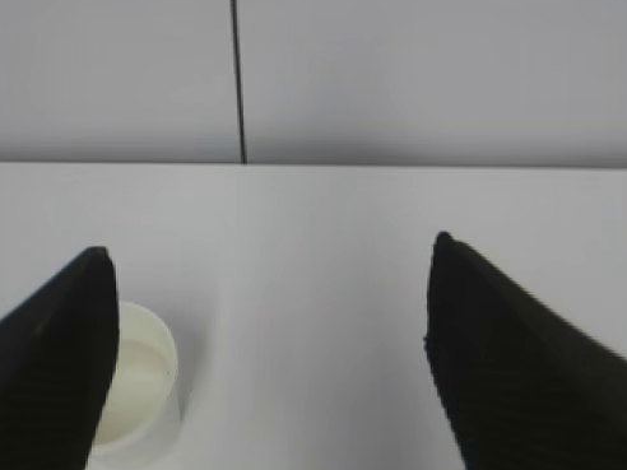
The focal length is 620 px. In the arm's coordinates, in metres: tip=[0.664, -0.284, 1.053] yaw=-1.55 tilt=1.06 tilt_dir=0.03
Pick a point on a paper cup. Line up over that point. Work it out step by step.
Paper cup: pixel (143, 440)
Spot straight below the gripper: below the picture
Error right in the picture ≈ -0.063 m
Error up in the picture ≈ 0.020 m
Picture right, in the arm's axes = (cos(yaw), sin(yaw)) = (cos(-1.55), sin(-1.55)) = (0.021, -1.000)
Picture up, in the arm's axes = (-sin(yaw), cos(yaw)) = (1.000, 0.021)
Move = error right * picture right + error up * picture up = -0.063 * (0.021, -1.000) + 0.020 * (1.000, 0.021) = (0.019, 0.063) m
Goal = tip + move = (0.664, -0.284) + (0.019, 0.063) = (0.683, -0.221) m
Distance to move = sqrt(0.019^2 + 0.063^2) = 0.066 m
Already lined up (within 0.02 m)? 0.066 >= 0.02, so no
